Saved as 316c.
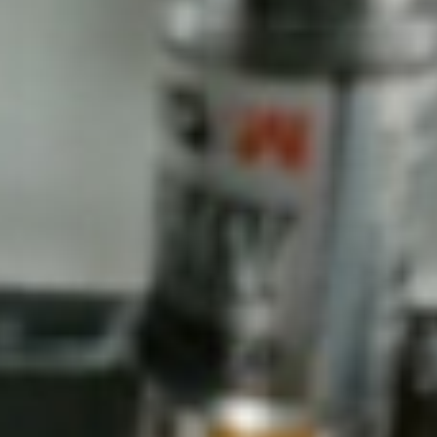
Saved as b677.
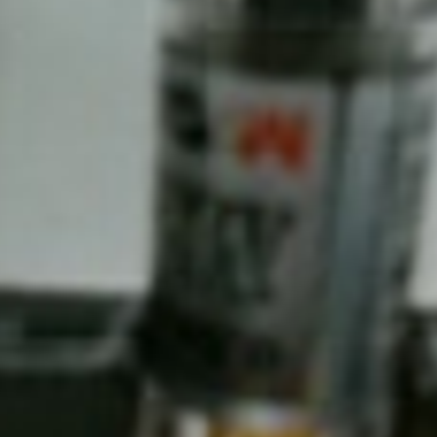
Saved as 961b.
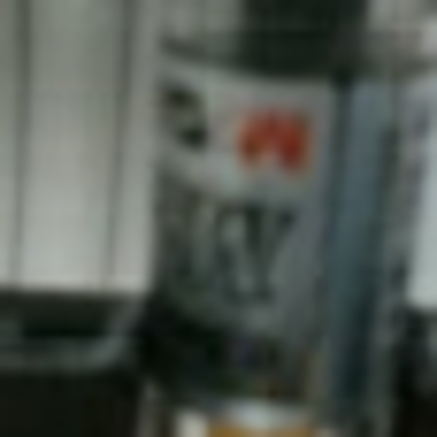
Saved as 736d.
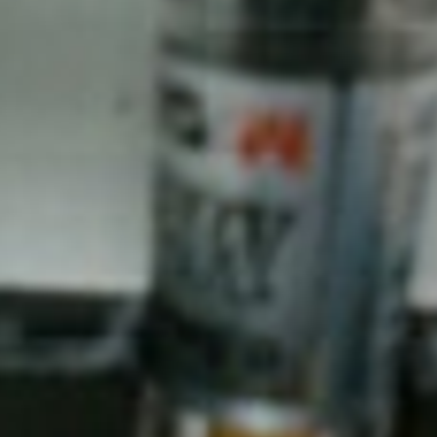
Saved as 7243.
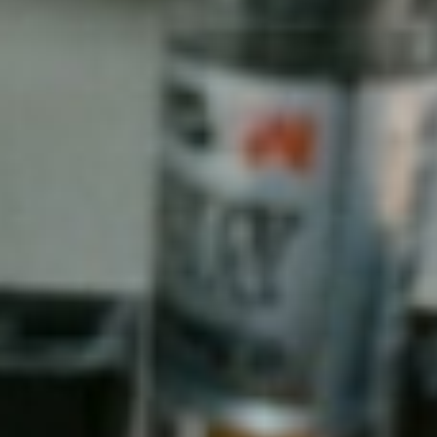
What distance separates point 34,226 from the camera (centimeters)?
8.2

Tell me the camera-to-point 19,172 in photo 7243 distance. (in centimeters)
8.0

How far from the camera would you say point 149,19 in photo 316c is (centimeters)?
7.5

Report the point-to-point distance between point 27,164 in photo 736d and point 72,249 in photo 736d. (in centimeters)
1.1

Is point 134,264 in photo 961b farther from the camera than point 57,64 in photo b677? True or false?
False

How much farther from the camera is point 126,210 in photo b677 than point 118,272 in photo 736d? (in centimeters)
6.3

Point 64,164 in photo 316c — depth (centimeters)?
8.0

